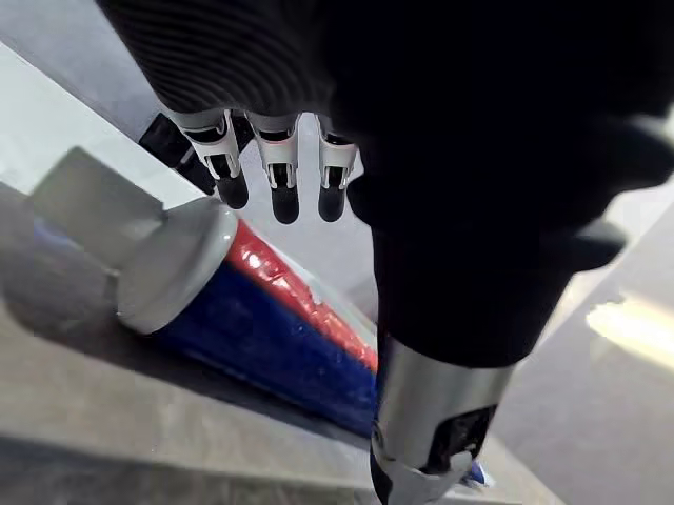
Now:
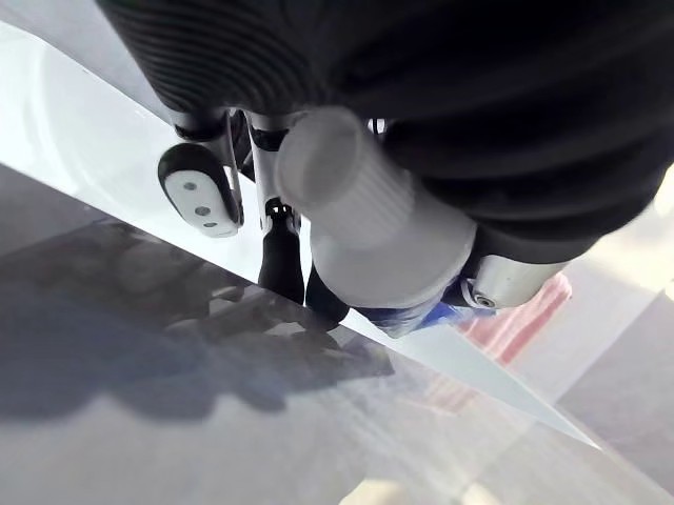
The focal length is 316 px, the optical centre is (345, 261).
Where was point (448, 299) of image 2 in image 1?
on the gripper
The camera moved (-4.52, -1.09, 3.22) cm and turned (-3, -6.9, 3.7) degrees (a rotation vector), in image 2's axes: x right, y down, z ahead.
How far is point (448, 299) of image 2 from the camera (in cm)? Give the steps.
Same point in image 1: it moves with the camera, so can't triangulate
Depth by eye ≈ 10.2 cm
